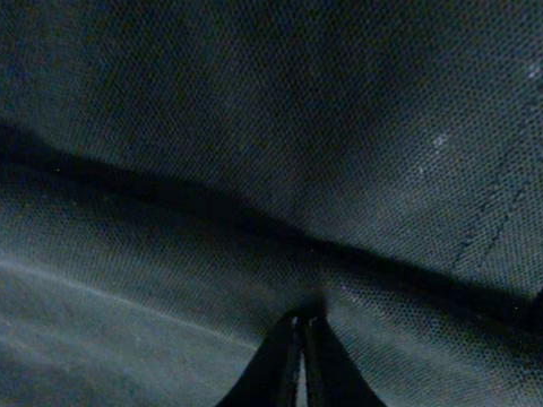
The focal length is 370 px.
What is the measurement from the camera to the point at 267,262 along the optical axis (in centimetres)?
8.5

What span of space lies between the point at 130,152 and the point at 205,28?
33mm

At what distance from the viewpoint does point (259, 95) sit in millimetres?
72

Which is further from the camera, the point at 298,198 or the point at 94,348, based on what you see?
the point at 94,348

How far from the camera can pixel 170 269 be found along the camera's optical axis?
90 mm

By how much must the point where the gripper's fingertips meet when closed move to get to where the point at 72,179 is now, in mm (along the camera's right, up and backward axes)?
(-57, 41, -1)

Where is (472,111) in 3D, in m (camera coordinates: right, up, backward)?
(0.036, 0.017, -0.063)

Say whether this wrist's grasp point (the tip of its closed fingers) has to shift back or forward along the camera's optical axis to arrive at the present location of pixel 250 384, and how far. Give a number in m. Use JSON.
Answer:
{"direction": "back", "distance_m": 0.034}

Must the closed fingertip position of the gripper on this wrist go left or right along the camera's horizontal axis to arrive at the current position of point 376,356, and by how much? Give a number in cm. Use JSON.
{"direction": "right", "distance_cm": 1.9}

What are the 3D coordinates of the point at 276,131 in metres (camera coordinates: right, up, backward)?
(0.001, 0.015, -0.075)

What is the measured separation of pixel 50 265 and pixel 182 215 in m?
0.037

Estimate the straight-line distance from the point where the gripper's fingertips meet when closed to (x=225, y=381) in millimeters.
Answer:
39

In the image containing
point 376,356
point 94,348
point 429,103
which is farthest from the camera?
point 94,348

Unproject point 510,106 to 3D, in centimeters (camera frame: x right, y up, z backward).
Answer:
(4.3, 1.7, -6.2)

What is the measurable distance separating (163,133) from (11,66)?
0.117 feet

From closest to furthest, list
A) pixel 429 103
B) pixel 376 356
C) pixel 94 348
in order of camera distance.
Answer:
pixel 429 103 < pixel 376 356 < pixel 94 348

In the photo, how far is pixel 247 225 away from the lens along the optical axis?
0.289 ft

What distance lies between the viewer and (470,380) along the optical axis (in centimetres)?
8.3

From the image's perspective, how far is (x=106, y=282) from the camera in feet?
0.316

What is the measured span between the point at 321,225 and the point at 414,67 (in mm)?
38

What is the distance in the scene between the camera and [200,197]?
0.288ft

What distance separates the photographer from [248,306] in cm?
9.2

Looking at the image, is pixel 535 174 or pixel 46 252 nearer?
pixel 535 174

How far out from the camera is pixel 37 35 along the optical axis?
0.078m

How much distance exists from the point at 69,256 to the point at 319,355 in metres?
0.065

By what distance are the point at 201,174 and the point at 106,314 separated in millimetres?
61

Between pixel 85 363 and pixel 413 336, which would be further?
pixel 85 363
